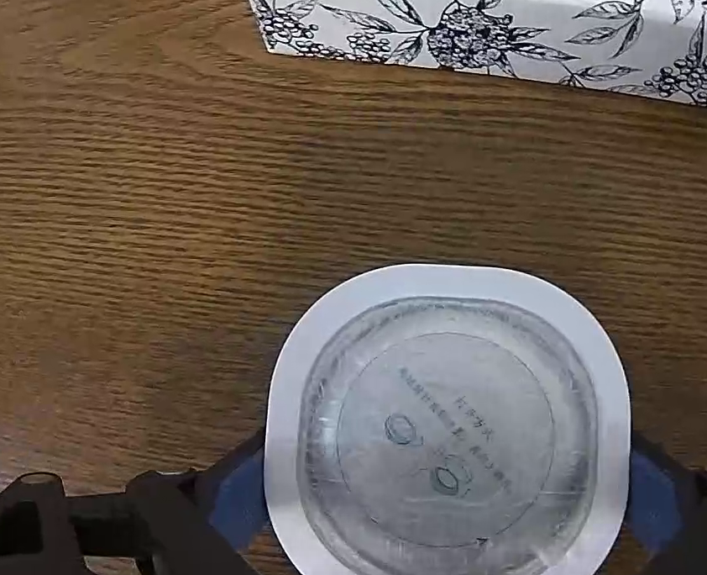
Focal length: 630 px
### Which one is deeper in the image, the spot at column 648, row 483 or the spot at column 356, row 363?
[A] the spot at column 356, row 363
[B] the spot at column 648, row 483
A

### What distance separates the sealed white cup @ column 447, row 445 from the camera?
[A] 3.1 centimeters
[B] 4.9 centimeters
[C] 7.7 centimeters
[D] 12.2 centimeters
D

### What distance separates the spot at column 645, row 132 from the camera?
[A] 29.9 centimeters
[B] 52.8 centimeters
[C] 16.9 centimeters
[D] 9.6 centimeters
C

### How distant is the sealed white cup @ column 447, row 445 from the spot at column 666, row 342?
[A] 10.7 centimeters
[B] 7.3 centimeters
B

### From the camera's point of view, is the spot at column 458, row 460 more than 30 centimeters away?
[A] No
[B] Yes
A

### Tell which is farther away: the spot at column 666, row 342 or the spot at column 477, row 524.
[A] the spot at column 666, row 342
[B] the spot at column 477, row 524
A

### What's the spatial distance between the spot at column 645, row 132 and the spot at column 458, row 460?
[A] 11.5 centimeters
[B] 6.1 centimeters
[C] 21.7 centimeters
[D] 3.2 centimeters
A

